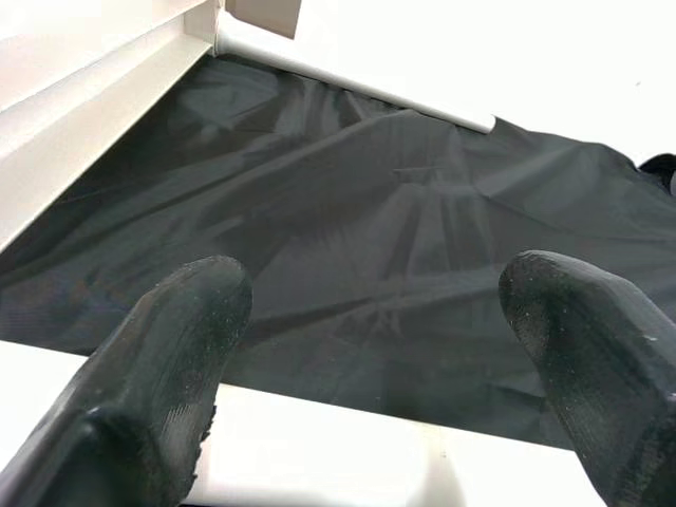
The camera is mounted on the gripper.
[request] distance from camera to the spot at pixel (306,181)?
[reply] 34.3 cm.
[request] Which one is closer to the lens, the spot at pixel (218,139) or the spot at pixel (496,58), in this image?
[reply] The spot at pixel (218,139).
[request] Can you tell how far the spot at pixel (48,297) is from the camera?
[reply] 18.6 cm.
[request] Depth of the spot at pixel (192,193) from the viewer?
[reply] 28.6 cm.
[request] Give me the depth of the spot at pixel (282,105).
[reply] 46.1 cm.
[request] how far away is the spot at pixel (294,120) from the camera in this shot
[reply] 43.7 cm.
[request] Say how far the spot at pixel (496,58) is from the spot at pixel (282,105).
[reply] 35.8 cm.
